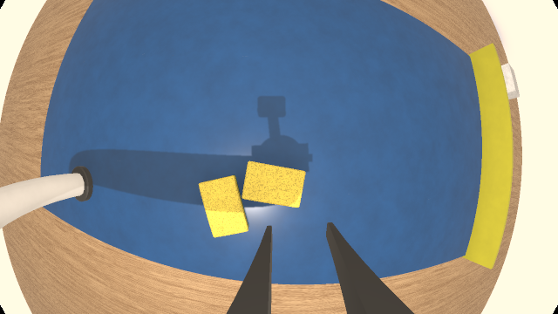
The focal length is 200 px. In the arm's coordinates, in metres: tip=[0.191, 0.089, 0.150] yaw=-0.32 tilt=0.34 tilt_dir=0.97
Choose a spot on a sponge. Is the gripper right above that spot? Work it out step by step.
Sponge: pixel (273, 184)
Going straight down, the gripper lands at: (271, 183)
Offset right in the picture ~ 0.003 m
Offset up in the picture ~ -0.002 m
Picture right, in the arm's axes = (cos(yaw), sin(yaw)) = (cos(-0.32), sin(-0.32)) = (0.949, -0.315)
Picture up, in the arm's axes = (-sin(yaw), cos(yaw)) = (0.315, 0.949)
Move = offset right * picture right + offset up * picture up = 0.003 * (0.949, -0.315) + (-0.002) * (0.315, 0.949) = (0.002, -0.003) m
Goal = tip + move = (0.191, 0.089) + (0.002, -0.003) = (0.193, 0.086) m
Length of the move = sqrt(0.002**2 + (-0.003)**2) = 0.004 m
Lined up (within 0.02 m)? 0.004 < 0.02, so yes
